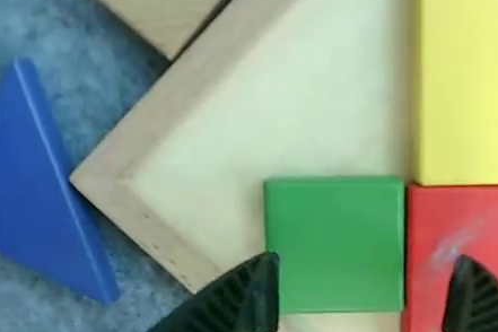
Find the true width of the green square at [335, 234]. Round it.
From the image, the width of the green square at [335, 234] is estimated at 3 centimetres.
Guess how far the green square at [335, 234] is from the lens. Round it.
In camera coordinates, the green square at [335, 234] has a depth of 13 centimetres.
